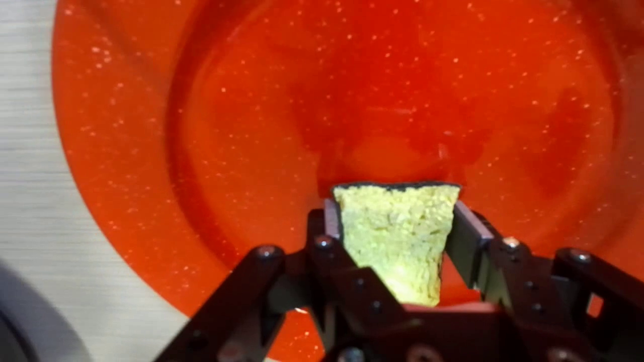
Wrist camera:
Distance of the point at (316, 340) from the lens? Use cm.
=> ~20 centimetres
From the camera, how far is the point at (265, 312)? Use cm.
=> ~11 centimetres
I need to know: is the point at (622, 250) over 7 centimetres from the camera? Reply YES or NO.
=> YES
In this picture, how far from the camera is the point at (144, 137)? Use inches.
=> ~6 inches
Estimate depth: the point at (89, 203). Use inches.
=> ~6 inches
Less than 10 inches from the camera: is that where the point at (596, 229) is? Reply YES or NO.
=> YES
